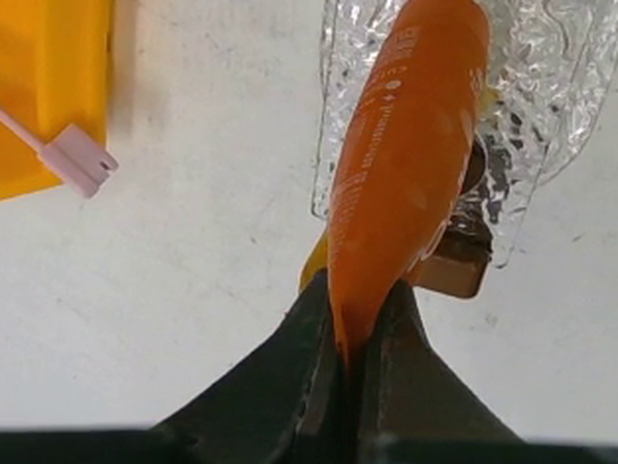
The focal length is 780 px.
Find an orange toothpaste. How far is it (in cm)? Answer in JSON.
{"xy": [407, 139], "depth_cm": 15.5}
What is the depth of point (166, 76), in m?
0.36
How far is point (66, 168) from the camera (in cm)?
33.0
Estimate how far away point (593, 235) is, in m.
0.36
